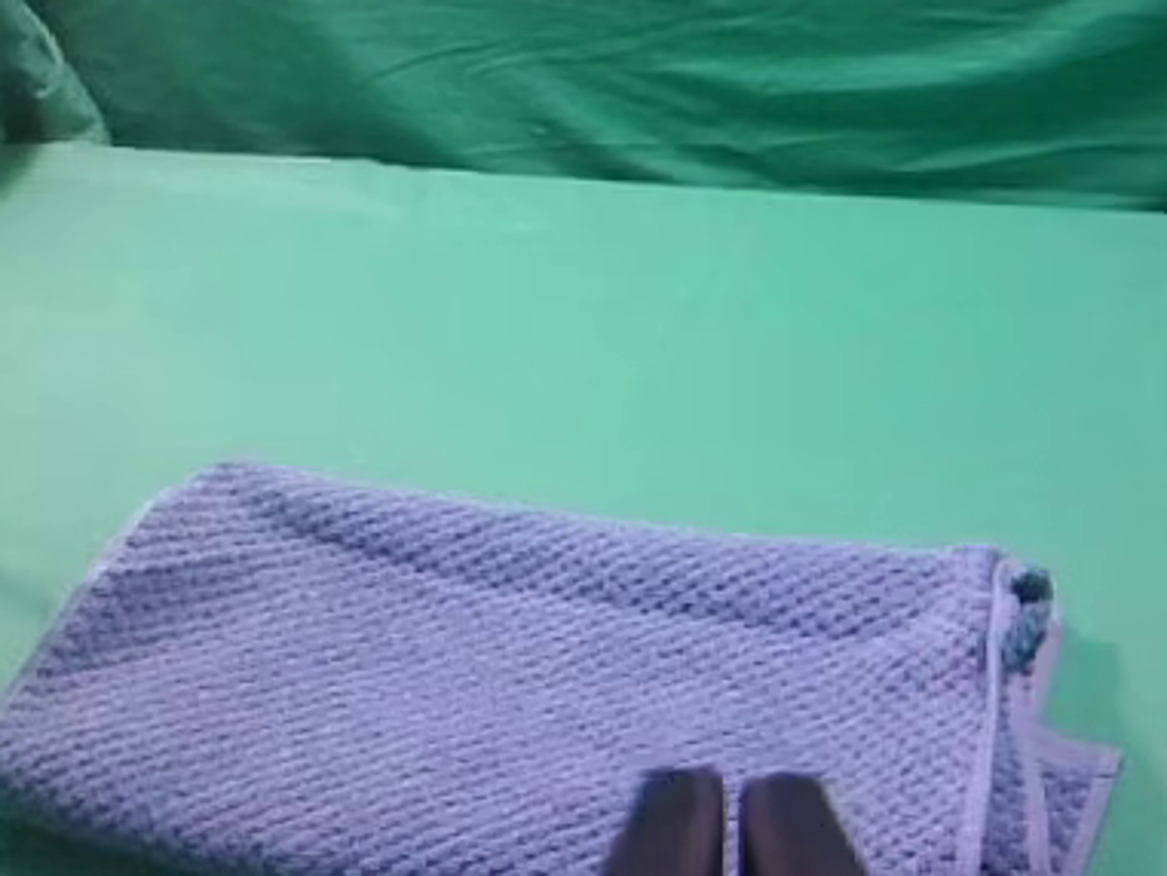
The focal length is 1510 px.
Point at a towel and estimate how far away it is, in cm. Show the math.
Location: (317, 684)
Edge pixels: (28, 663), (1109, 784)
Size in pixels = √((1109 - 28)² + (784 - 663)²) = 1088 px
Real size ≈ 43.0 cm
Depth = focal length · real size / size in pixels = 1510 · 43.0 / 1088 = 59.7 cm
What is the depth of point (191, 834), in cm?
56.4
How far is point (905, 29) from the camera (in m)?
0.871
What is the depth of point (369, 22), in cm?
99.6
